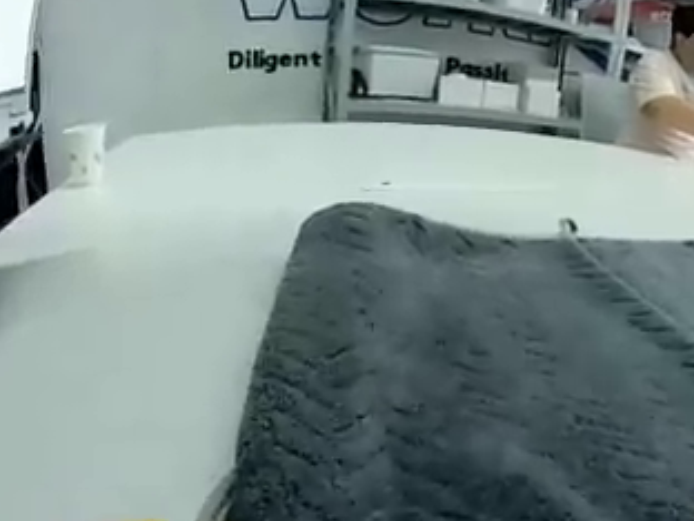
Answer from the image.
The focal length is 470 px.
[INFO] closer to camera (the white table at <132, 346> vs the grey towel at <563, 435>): the grey towel
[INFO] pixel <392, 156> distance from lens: 71.7 cm
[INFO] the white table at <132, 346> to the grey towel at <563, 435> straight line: 23.6 cm
